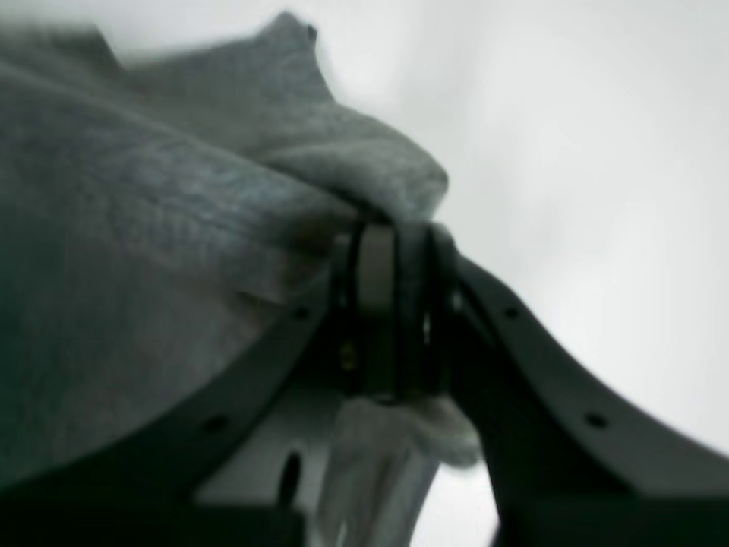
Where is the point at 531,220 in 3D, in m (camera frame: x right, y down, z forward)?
(0.099, -0.031, 0.235)

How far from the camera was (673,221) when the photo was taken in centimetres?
23.9

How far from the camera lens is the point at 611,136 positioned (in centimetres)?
24.0

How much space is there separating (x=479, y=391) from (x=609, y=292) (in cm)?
19.3

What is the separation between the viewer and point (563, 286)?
232mm

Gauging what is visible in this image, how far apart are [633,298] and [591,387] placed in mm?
212

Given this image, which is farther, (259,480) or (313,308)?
(313,308)

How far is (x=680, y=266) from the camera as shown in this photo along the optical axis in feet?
0.78

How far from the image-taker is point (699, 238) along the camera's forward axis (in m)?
0.24

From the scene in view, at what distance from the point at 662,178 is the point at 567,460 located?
0.26m

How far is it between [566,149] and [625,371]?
13.6 cm

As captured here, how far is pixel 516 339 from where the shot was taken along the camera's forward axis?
0.07 metres

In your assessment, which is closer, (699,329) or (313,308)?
(313,308)

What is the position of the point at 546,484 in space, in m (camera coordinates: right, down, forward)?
(0.028, 0.033, 0.062)

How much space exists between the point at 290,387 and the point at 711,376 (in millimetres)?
275

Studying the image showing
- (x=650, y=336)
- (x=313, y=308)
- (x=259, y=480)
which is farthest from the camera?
(x=650, y=336)

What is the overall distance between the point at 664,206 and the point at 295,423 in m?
0.27

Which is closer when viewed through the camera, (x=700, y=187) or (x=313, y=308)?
(x=313, y=308)

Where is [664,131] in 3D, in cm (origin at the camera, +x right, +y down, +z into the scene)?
(18.8, -8.9, 24.2)

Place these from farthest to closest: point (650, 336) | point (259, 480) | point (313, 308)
point (650, 336) > point (313, 308) > point (259, 480)

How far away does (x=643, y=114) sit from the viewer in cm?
24.2

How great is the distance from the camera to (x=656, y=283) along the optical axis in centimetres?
23.4

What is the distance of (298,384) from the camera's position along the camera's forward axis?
7.4cm
